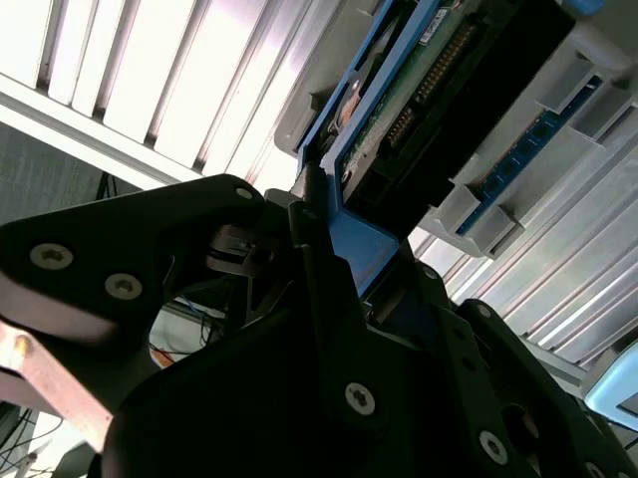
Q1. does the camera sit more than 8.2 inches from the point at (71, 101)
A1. yes

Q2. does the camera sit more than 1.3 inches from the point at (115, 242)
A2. yes

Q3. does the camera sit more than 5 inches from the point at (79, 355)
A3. no

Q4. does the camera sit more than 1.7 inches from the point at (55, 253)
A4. yes

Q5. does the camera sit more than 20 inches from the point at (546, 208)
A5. no

